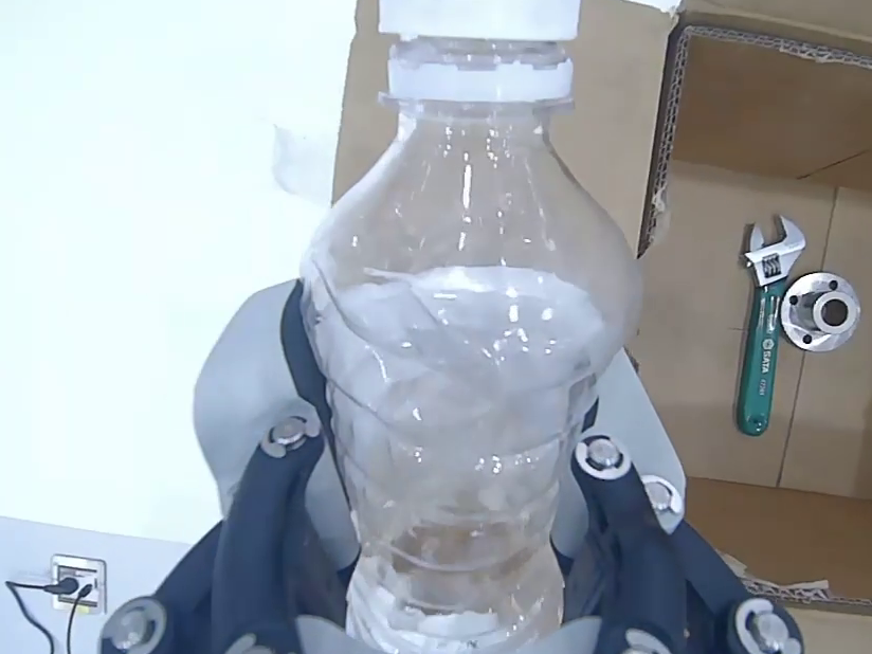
Operator: From the camera's view, to catch the round metal flange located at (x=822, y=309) before it topples sideways into the bottle located at (x=469, y=293), put the support on its right or left side?
Robot: left
Operator: If someone pokes the left side of the round metal flange from the camera's perspective, does it slide closer or farther with respect to the bottle located at (x=469, y=293)?
Robot: farther
